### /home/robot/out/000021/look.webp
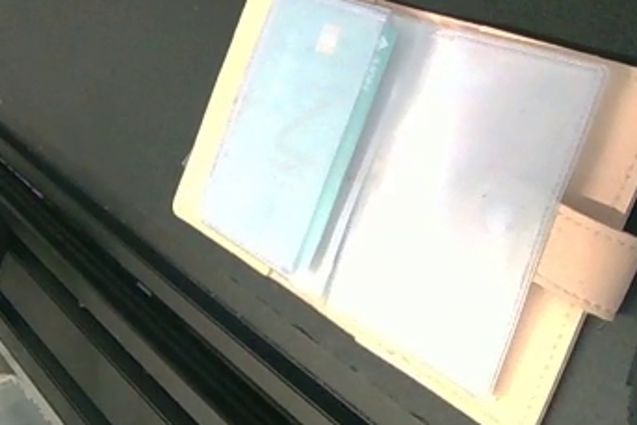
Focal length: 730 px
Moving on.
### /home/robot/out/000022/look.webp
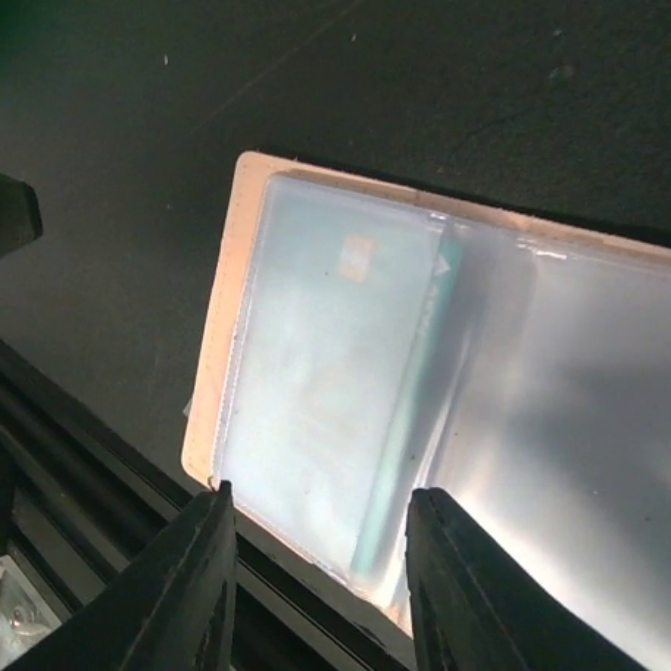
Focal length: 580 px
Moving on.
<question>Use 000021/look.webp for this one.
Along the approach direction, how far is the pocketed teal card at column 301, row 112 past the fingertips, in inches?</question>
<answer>I'd say 6.2 inches.</answer>
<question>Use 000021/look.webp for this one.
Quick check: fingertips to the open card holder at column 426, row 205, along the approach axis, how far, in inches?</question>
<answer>4.3 inches or so.</answer>
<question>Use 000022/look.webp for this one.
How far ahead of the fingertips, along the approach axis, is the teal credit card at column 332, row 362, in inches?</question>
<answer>2.2 inches in the pointing direction.</answer>
